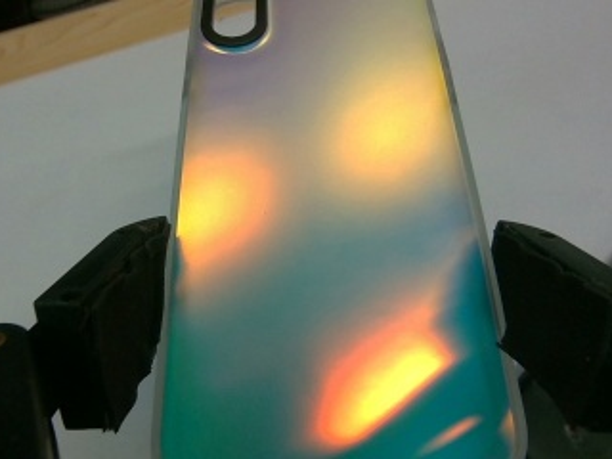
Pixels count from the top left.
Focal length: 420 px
the spot at <316, 236> vs the spot at <425, 37> closest: The spot at <316, 236>.
the spot at <316, 255> depth value: 9 centimeters.
the spot at <391, 113> or the spot at <578, 243> in front: The spot at <391, 113>.
the spot at <305, 146> depth (from camera): 9 centimeters.
distance from the spot at <406, 251> to the spot at <316, 255>: 2 centimeters.
the spot at <406, 251> distance to camera: 8 centimeters.
straight-line distance the spot at <305, 146> to the spot at <316, 236>: 2 centimeters.
